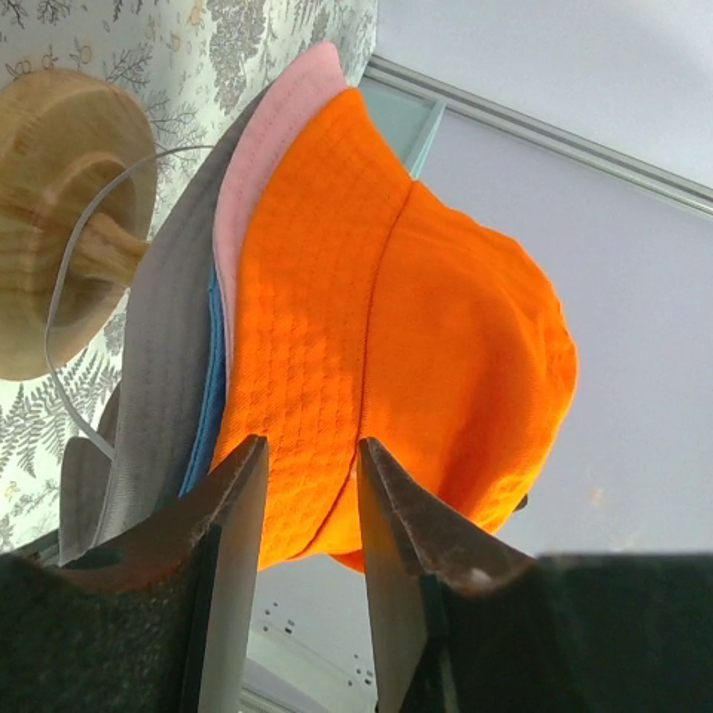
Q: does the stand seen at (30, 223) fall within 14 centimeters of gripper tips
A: Nope.
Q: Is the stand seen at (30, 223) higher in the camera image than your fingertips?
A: Yep.
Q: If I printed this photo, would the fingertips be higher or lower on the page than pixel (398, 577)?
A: Higher.
